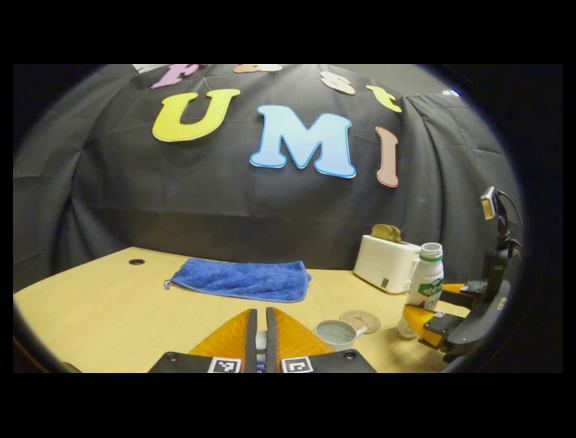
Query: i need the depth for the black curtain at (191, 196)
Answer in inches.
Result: 21.9 inches
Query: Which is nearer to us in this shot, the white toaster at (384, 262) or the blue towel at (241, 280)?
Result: The blue towel
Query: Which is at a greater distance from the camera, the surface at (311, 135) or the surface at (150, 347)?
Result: The surface at (311, 135)
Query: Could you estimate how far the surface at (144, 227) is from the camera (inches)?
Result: 20.6 inches
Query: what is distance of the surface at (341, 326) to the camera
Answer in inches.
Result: 8.3 inches
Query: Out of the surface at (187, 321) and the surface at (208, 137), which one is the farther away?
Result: The surface at (208, 137)
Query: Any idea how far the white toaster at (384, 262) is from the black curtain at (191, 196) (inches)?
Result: 28.0 inches
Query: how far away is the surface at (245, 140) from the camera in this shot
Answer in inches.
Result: 23.1 inches
